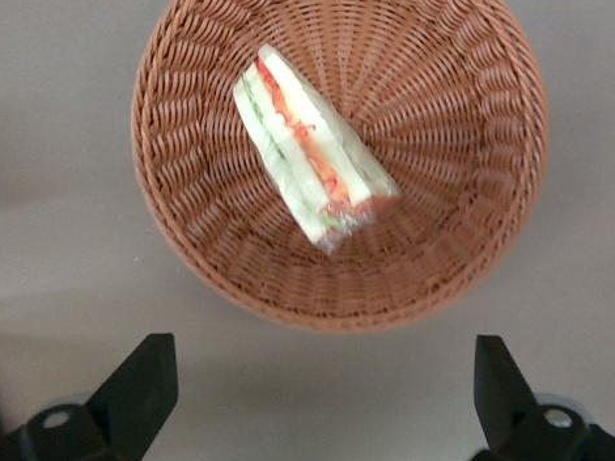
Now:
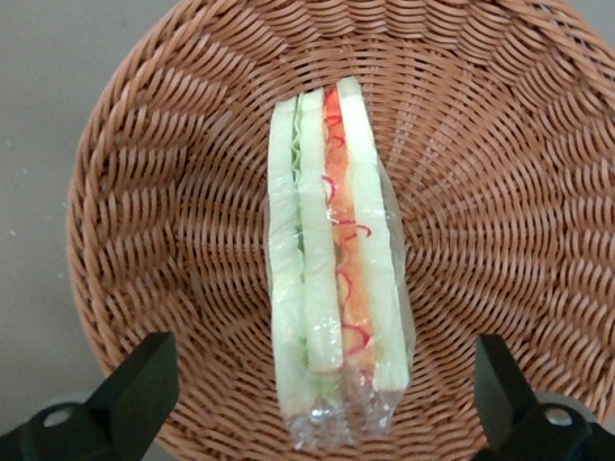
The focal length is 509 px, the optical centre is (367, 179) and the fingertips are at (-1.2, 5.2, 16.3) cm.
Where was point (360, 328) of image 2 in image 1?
[331, 178]
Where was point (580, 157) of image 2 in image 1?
[472, 42]
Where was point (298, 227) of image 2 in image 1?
[276, 146]
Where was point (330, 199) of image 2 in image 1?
[285, 122]
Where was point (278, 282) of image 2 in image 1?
[278, 181]
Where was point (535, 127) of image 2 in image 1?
[439, 31]
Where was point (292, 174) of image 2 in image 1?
[260, 122]
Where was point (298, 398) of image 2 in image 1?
[315, 230]
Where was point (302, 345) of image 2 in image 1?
[305, 204]
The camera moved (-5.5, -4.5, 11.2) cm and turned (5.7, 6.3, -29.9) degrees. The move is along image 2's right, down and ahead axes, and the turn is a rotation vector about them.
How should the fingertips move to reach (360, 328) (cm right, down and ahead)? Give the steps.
Same point in image 1: (331, 178)
Lens distortion: small
With the camera's turn undone = (331, 178) rotated by (-5.7, -6.3, 29.9) degrees = (269, 194)
Shift in y = 194 - 328 = -134 px
Pixels from centre = 194 - 179 = 15 px
Depth = (focal length * move down - pixels from centre * move ahead) / shift = (509 * (-4.5) - 15 * 11.2) / (-134) = (-2290.5 - 168) / (-134) = -2458.5 / (-134) = 18.3 cm
Right of the camera = (x - centre x) * depth / focal length = (360 - 367) * 18.3 / 509 = -0.3 cm
Down from the camera = (y - centre y) * depth / focal length = (328 - 179) * 18.3 / 509 = 5.4 cm
Offset = (right, down, depth) - fingertips = (-0.3, 5.4, 18.3) - (-1.2, 5.2, 16.3) = (0.9, 0.2, 2.0) cm
Would the fingertips close on that exact spot? no
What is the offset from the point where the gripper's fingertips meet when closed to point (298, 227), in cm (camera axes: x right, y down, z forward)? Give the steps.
Same point in image 1: (276, 146)
Lens distortion: small
With the camera's turn undone = (276, 146) rotated by (-5.7, -6.3, 29.9) degrees = (236, 138)
Shift in y = 138 - 227 = -89 px
Pixels from centre = 138 - 179 = -41 px
Depth = (focal length * move down - pixels from centre * move ahead) / shift = (509 * (-4.5) - (-41) * 11.2) / (-89) = (-2290.5 - (-459.2)) / (-89) = -1831.3 / (-89) = 20.6 cm
Right of the camera = (x - centre x) * depth / focal length = (298 - 367) * 20.6 / 509 = -2.8 cm
Down from the camera = (y - centre y) * depth / focal length = (227 - 179) * 20.6 / 509 = 1.9 cm
Offset = (right, down, depth) - fingertips = (-2.8, 1.9, 20.6) - (-1.2, 5.2, 16.3) = (-1.6, -3.3, 4.3) cm
Would the fingertips close on that exact spot? no
